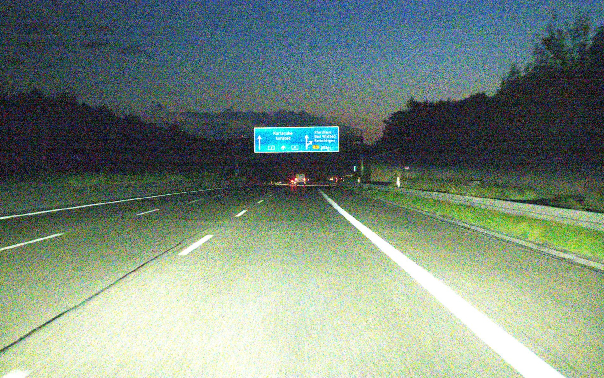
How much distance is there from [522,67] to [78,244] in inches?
1040

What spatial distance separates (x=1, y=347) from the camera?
924cm

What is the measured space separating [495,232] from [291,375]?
67.0ft

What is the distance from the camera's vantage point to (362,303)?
494 inches

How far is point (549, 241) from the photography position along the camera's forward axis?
22503 mm

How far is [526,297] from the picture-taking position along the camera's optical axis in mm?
13452

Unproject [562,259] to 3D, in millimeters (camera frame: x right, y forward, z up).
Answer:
(4711, 19369, -1328)

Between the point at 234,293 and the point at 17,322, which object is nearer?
the point at 17,322

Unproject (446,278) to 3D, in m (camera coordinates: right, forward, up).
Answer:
(2.11, 15.58, -1.34)

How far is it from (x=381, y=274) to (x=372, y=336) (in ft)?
19.7

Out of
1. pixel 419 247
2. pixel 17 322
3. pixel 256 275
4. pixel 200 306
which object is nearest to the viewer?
pixel 17 322

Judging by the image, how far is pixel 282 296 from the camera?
43.2ft

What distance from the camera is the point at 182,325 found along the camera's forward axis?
10.6m

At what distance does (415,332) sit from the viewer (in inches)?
409

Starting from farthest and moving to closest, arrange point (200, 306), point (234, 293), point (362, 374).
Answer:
point (234, 293), point (200, 306), point (362, 374)

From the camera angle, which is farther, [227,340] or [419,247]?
[419,247]

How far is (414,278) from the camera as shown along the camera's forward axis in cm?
1564

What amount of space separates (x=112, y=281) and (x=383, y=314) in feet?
14.9

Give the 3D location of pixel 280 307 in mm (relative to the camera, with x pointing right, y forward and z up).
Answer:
(-226, 12206, -1372)

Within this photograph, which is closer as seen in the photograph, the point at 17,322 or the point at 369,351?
the point at 369,351

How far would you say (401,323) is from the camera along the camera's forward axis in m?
11.0

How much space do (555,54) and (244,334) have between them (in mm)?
30349

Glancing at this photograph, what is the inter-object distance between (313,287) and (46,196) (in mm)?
30578
